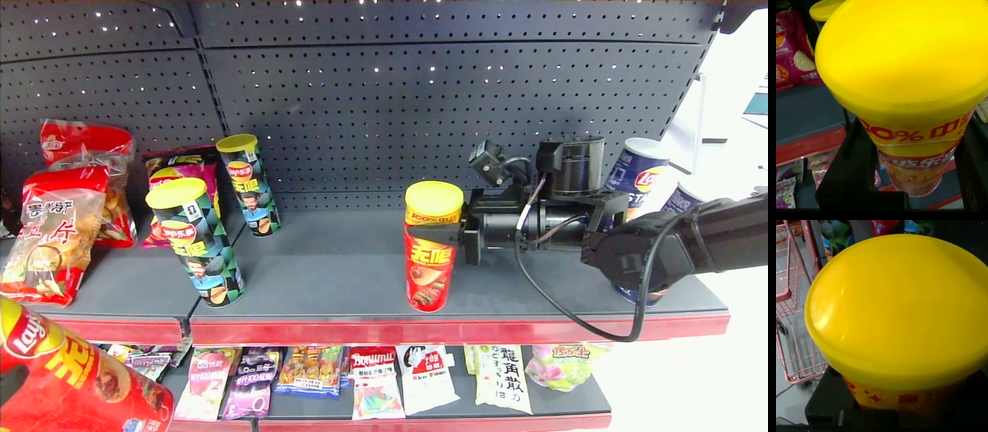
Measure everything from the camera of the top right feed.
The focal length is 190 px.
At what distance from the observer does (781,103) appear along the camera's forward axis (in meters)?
0.474

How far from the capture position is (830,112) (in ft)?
1.420

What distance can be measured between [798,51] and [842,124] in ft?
0.705

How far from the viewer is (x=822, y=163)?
768mm

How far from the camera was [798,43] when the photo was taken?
1.603 ft

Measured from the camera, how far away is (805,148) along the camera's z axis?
0.393 m

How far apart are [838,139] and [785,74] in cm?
21.2

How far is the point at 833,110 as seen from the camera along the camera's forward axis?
0.436 metres

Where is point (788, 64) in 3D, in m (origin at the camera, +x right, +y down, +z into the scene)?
(-0.214, -0.095, 0.462)

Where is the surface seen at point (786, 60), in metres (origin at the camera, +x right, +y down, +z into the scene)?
(-0.218, -0.104, 0.459)

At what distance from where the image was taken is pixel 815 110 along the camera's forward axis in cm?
44.4

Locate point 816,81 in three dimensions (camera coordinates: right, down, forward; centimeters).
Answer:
(-16.3, -6.1, 49.5)

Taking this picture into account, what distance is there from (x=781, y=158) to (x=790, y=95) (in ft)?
0.541

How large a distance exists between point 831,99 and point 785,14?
22.8 centimetres

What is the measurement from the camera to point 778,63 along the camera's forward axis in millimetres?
460

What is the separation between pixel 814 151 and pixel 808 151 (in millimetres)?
11

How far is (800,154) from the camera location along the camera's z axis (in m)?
0.396
